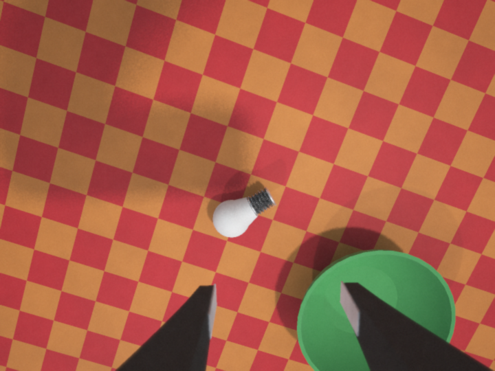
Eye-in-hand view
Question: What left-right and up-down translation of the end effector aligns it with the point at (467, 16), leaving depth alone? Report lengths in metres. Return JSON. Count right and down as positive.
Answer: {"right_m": 0.149, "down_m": -0.137}

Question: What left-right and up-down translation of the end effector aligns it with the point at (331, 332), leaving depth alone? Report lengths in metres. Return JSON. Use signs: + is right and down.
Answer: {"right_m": 0.060, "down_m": 0.115}

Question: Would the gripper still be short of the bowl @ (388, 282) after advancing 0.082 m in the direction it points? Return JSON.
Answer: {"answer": true}

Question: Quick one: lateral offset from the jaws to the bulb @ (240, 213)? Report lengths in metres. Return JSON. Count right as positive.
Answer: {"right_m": -0.017}

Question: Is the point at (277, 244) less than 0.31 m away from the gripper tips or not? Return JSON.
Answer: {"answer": true}

